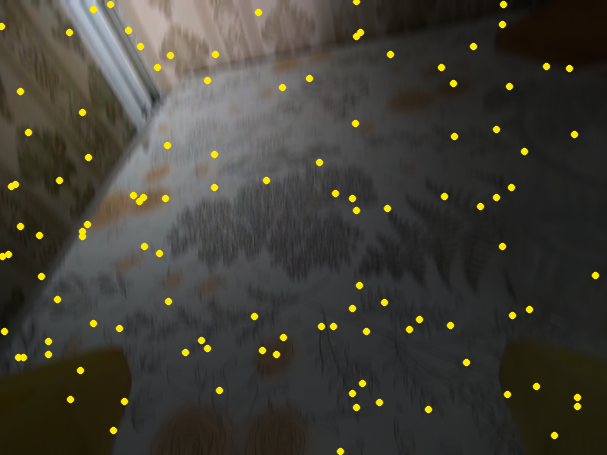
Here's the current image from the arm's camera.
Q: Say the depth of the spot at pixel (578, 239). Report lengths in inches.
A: Roughly 5.2 inches.
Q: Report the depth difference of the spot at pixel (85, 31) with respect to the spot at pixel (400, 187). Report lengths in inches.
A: Roughly 6.9 inches.
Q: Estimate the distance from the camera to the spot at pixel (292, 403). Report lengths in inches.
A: Roughly 6.8 inches.
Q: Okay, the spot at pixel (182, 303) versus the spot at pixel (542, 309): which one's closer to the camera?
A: The spot at pixel (542, 309).
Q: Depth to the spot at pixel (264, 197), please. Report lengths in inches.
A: Roughly 11.0 inches.
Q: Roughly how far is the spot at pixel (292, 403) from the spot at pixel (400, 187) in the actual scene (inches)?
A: Roughly 6.2 inches.
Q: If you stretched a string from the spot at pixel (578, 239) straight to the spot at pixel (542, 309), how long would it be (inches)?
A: Roughly 2.3 inches.
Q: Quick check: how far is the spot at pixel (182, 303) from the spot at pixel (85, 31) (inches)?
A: Roughly 15.4 inches.
